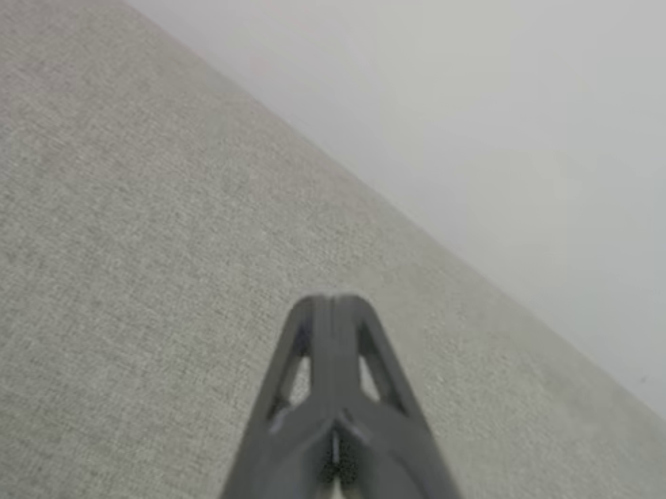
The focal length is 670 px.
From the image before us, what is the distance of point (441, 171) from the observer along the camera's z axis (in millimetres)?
640

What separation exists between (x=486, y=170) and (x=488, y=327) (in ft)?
0.90

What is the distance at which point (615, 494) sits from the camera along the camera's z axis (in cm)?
36.3

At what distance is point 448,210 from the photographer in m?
0.67

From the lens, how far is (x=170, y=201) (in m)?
0.28

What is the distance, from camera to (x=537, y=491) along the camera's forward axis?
0.31 metres

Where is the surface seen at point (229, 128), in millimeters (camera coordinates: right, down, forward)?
(-57, -66, 358)

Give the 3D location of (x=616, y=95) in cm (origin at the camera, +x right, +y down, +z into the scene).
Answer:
(25.2, -13.8, 58.6)

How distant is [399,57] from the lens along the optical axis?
570mm

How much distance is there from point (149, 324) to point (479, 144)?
0.46 m

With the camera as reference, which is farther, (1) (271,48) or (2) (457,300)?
(1) (271,48)

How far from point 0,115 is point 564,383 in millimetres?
343

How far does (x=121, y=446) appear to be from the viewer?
19.7 centimetres

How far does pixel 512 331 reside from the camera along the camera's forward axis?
1.369 feet

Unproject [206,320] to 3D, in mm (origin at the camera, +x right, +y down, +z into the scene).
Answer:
(-47, 26, 248)

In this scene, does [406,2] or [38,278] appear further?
[406,2]

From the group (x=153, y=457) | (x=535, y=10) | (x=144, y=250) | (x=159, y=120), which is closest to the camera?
(x=153, y=457)

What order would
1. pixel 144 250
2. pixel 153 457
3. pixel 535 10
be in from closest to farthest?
1. pixel 153 457
2. pixel 144 250
3. pixel 535 10

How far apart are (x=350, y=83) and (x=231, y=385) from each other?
0.40m

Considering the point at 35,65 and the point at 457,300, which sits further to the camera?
the point at 457,300

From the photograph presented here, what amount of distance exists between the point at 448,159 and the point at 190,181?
14.86 inches

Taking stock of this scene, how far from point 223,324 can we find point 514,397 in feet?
0.59

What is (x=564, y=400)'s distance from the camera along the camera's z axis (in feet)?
1.31
